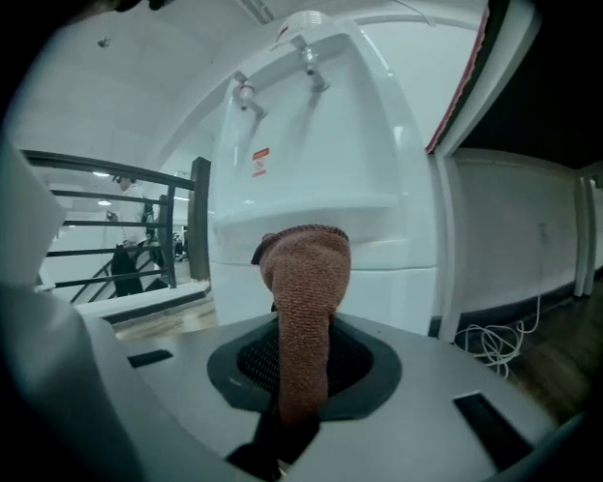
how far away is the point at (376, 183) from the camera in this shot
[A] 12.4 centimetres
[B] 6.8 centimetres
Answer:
A
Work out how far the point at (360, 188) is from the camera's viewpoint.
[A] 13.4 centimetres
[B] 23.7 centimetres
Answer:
A
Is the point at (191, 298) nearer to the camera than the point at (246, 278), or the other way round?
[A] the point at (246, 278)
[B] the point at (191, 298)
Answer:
A
